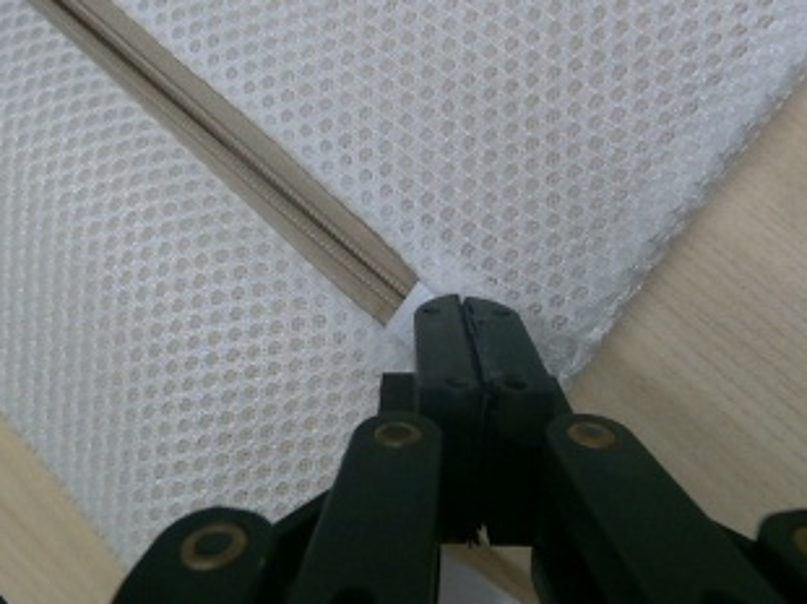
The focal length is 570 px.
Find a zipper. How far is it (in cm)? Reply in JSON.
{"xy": [238, 167], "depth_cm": 12.6}
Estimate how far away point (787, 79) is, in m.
0.11
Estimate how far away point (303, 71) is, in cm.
12.4
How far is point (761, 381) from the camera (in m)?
0.10
